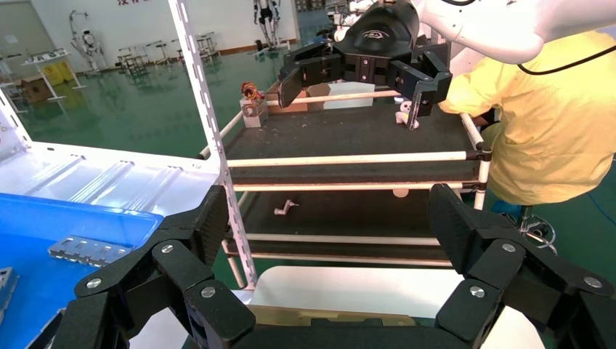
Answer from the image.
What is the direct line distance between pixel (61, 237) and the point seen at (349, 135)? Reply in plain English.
A string stretched from pixel (61, 237) to the point seen at (349, 135) would measure 110.7cm.

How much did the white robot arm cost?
Can't tell from the photo.

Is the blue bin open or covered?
The blue bin is open at the top.

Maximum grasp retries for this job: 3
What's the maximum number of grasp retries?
The maximum is 3 grasp retries.

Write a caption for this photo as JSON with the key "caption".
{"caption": "Gripper view of a robotics workspace with a dark two-level rack, a blue bin and a green floor"}

